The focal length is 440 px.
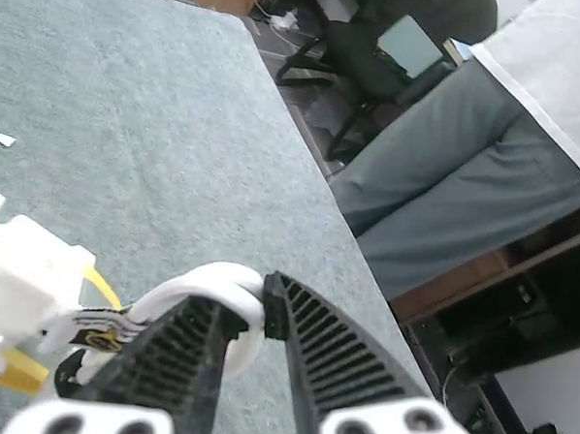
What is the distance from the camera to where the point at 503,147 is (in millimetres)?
832

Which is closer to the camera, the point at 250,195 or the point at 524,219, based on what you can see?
the point at 250,195

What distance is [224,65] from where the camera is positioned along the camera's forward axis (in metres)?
0.709

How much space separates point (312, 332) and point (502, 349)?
178.8 cm

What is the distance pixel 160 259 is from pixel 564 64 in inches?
28.08

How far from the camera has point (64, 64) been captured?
51.7cm

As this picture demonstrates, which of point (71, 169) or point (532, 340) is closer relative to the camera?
point (71, 169)

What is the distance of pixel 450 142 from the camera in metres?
0.882

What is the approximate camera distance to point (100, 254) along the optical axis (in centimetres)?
42.0

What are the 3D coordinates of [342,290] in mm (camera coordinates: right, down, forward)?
(71, 98, 592)

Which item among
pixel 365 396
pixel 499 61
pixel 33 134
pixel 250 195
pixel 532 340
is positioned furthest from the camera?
pixel 532 340

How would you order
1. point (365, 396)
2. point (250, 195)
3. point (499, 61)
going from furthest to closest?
1. point (499, 61)
2. point (250, 195)
3. point (365, 396)

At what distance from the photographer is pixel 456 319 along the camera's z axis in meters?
1.727

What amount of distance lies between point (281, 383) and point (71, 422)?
0.415 meters

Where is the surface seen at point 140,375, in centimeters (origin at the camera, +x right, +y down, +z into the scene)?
(-3.0, 3.2, 9.0)

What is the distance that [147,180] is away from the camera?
1.638 feet

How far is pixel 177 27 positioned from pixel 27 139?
343 mm

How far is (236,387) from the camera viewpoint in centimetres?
42.9

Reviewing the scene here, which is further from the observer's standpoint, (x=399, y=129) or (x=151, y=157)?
(x=399, y=129)

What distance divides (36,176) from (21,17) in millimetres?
230

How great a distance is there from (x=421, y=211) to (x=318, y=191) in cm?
38.1

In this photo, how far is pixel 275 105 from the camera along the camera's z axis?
28.96 inches

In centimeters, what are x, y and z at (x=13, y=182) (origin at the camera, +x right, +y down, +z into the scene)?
(-25.7, -3.2, 40.8)
